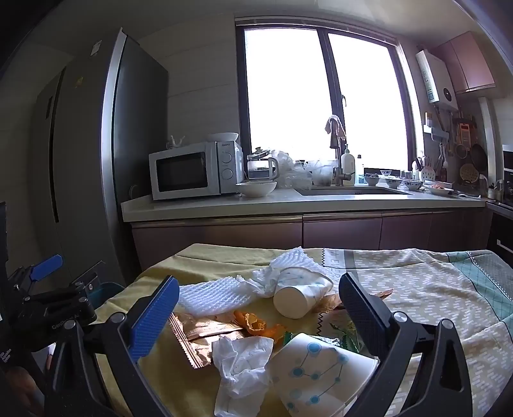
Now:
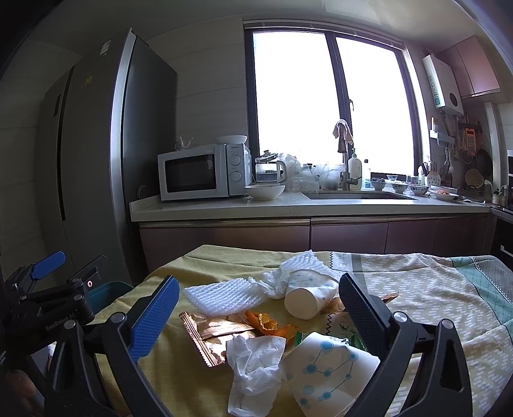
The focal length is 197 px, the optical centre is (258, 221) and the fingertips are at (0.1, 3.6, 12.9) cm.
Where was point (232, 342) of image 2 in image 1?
[218, 343]
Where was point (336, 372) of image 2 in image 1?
[325, 375]
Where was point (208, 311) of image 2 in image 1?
[194, 311]
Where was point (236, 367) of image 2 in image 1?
[222, 368]
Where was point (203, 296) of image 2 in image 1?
[190, 296]
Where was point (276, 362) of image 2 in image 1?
[263, 364]
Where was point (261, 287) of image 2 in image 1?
[250, 286]
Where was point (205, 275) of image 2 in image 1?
[194, 274]
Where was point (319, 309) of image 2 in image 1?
[309, 307]
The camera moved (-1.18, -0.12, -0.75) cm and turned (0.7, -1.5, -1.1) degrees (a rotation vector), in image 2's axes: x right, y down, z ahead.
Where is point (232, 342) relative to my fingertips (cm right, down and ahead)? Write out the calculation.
In image 1: (218, 343)
Lens distortion: too large to triangulate
Depth by eye ~ 17.9 cm
Right of the camera ~ -2.7 cm
Down from the camera ~ 12.7 cm
Offset = (right, down, depth) - fingertips = (-2.7, 12.7, 17.9) - (0.1, 3.6, 12.9) = (-2.8, 9.1, 5.0) cm
Is that point where the fingertips would close? no
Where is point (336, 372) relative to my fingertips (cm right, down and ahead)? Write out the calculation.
In image 1: (325, 375)
Lens distortion: too large to triangulate
Depth by eye ~ 12.0 cm
Right of the camera ~ 6.6 cm
Down from the camera ~ 12.6 cm
Offset = (right, down, depth) - fingertips = (6.6, 12.6, 12.0) - (0.1, 3.6, 12.9) = (6.5, 9.0, -0.9) cm
Is that point where the fingertips would close? no
